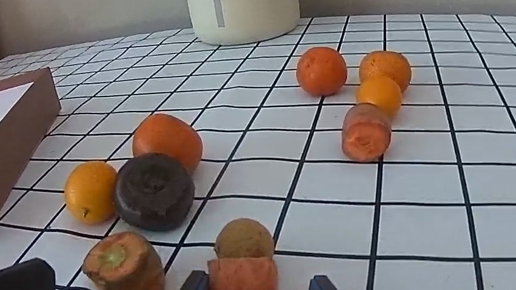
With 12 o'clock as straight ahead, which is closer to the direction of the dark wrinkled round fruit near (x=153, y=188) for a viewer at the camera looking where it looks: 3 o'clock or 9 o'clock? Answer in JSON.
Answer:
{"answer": "9 o'clock"}
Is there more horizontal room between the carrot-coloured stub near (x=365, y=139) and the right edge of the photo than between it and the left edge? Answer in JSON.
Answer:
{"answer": "no"}
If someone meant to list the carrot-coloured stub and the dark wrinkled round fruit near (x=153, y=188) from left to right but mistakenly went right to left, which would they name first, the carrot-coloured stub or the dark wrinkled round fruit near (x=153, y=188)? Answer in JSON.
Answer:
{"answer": "the carrot-coloured stub"}
